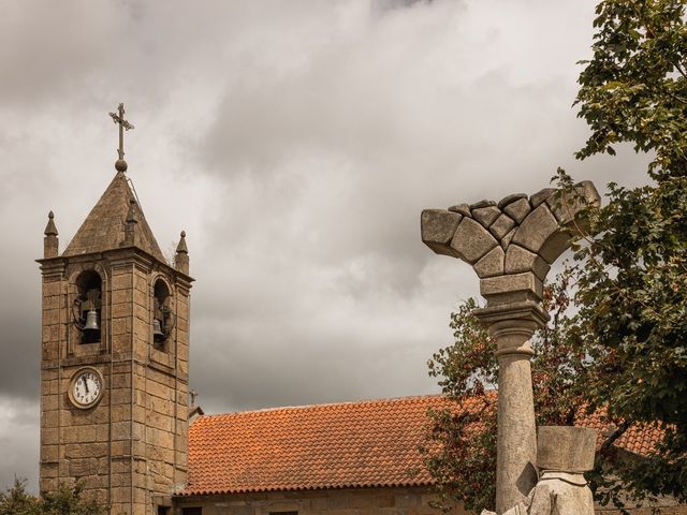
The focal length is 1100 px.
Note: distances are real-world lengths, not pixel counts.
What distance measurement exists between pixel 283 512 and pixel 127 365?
4602 mm

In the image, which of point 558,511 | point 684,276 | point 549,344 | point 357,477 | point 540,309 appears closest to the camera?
point 558,511

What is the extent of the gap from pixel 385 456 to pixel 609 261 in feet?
43.0

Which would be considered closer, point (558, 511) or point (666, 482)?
point (558, 511)

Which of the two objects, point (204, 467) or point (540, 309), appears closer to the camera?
point (540, 309)

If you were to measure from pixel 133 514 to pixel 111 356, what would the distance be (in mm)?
3418

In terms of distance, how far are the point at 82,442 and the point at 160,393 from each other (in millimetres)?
2016

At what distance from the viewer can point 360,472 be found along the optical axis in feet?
74.8

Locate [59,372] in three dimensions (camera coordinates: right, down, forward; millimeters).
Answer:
(-6334, 2574, 24453)

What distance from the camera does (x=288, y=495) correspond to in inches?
917

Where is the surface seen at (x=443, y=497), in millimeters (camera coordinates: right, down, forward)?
(1567, 3745, 17109)

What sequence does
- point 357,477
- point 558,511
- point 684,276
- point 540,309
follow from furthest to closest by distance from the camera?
point 357,477 > point 684,276 > point 540,309 > point 558,511

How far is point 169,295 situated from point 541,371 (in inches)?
462

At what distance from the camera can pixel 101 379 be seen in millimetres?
23797

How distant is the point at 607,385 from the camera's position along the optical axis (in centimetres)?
1184

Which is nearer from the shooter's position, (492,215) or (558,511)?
(558,511)

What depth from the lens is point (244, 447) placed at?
25.3m

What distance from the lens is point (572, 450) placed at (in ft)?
21.1

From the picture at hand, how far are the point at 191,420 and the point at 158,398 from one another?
2776 mm

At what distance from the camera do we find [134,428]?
2322 centimetres

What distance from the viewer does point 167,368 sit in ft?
81.9

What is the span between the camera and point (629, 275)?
10656 millimetres

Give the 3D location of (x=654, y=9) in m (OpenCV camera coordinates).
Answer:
(3.24, -2.59, 11.43)
